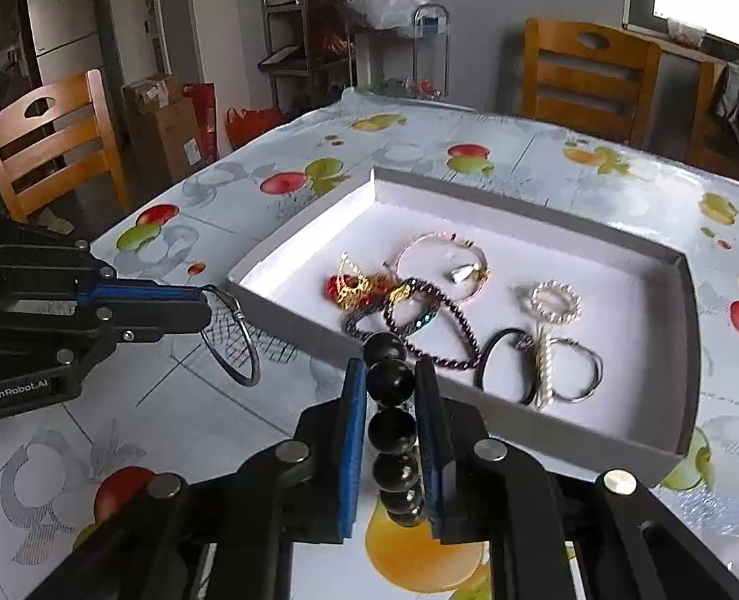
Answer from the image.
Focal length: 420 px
How far from the camera would you say point x=339, y=223 is?
A. 0.175 m
B. 0.123 m
C. 0.359 m
D. 0.251 m
C.
How far apart, point to point, are point x=339, y=223 and point x=675, y=438?
A. 0.303 m
B. 0.951 m
C. 0.650 m
D. 0.444 m
A.
How far back from the lens is point x=301, y=0?
A. 8.697 m
B. 1.935 m
C. 4.103 m
B.
farther from camera: point x=675, y=438 or point x=267, y=286?
A. point x=267, y=286
B. point x=675, y=438
A.
Which of these two is further from the camera: point x=409, y=586, point x=564, y=445?
A. point x=564, y=445
B. point x=409, y=586
A.
Distance of point x=267, y=286 relative to point x=301, y=0?
A. 2.391 m
B. 0.544 m
C. 1.140 m
A.
